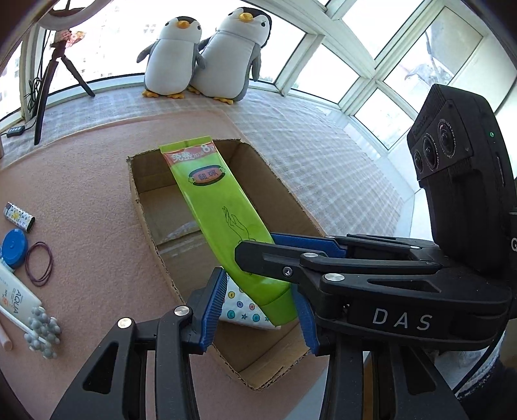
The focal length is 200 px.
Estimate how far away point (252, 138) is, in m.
0.413
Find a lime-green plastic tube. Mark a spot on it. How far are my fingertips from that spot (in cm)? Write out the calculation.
Where the fingertips would meet: at (259, 272), depth: about 13.1 cm
Lime-green plastic tube: at (226, 217), depth: about 13.1 cm
Forward = object depth - fingertip depth = 13.1 - 13.1 = 0.0 cm
Right of the fingertips: about -2.2 cm
Down from the fingertips: about -3.6 cm
Straight-line distance = sqrt(forward^2 + right^2 + down^2) = sqrt(0.0^2 + (-2.2)^2 + (-3.6)^2) = 4.2 cm
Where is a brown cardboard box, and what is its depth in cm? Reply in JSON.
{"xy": [255, 356], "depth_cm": 18.1}
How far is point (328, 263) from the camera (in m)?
0.076
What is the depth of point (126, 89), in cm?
33.2
